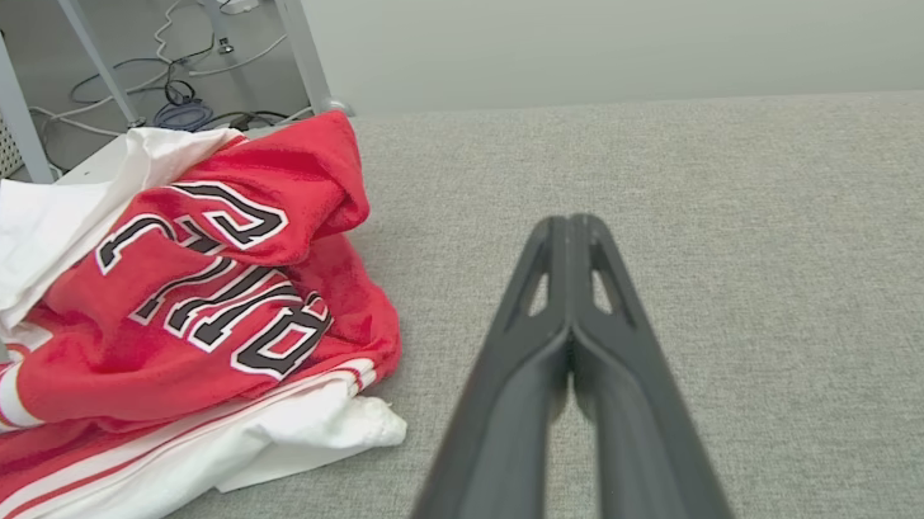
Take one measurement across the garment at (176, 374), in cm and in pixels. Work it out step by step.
True size ≈ 13.1 cm
Edge pixels: (110, 181), (216, 487)
Size in pixels = √((216 − 110)² + (487 − 181)²) = 324 px
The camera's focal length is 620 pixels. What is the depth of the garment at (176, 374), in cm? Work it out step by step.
Depth = focal length × true size ÷ size in pixels = 620 × 13.1 ÷ 324 = 25.1 cm
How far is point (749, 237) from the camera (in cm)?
31.6
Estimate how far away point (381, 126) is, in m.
0.471
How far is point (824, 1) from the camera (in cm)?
63.0
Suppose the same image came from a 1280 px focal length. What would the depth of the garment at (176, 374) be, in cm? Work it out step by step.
Depth = focal length × true size ÷ size in pixels = 1280 × 13.1 ÷ 324 = 51.8 cm
